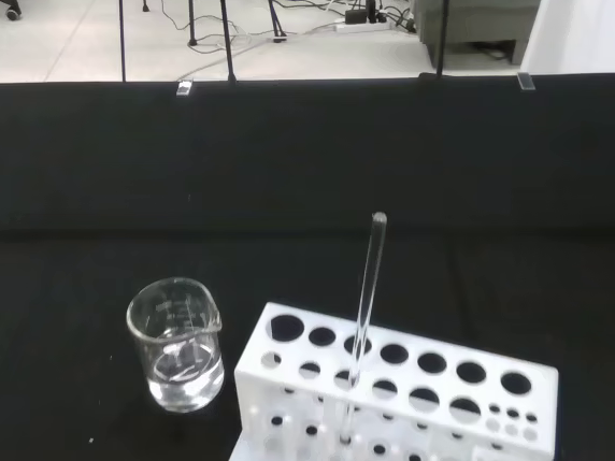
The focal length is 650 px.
the white rack at pixel (391,403) depth (from camera): 18.2 inches
point (34,130) depth value: 35.1 inches
distance camera to point (43,306): 25.9 inches
